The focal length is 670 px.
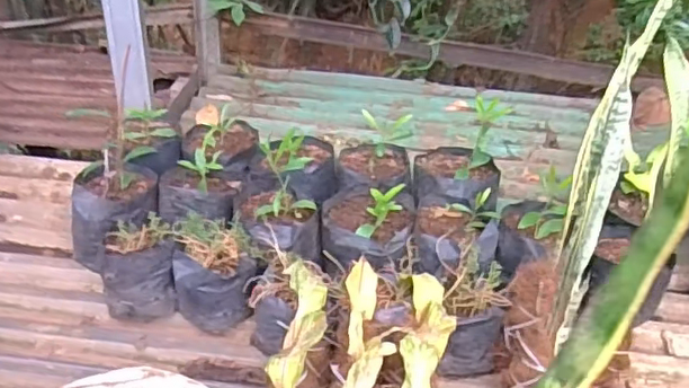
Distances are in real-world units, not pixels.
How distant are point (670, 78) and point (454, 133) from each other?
2.357 ft

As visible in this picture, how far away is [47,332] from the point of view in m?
1.053

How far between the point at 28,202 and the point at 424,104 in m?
0.977

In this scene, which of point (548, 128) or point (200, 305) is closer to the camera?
point (200, 305)

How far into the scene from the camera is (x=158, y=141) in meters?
1.245

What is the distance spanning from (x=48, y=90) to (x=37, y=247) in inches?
25.76

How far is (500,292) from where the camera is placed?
974 millimetres

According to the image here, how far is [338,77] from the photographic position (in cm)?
194.1

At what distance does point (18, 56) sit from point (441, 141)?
1258 mm

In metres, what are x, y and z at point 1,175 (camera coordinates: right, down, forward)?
(-0.732, -0.040, 1.423)

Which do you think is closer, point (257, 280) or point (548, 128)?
point (257, 280)

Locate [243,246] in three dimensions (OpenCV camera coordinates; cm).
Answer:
(-15.9, 8.3, 105.1)

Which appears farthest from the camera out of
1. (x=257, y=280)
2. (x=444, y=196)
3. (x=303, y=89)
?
(x=303, y=89)

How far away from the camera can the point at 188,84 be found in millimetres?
1863

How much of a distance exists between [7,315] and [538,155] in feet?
3.704

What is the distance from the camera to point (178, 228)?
3.531 feet

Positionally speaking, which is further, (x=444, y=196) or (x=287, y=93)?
(x=287, y=93)

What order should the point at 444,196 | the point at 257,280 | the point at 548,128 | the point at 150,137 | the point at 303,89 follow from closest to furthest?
the point at 257,280, the point at 444,196, the point at 150,137, the point at 548,128, the point at 303,89

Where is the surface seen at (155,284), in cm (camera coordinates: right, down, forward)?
(-29.3, 14.1, 103.5)

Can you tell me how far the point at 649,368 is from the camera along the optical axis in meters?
1.046

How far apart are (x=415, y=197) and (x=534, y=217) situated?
0.660 ft

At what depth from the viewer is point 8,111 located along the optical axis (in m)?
1.630

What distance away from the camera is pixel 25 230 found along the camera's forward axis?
4.194ft
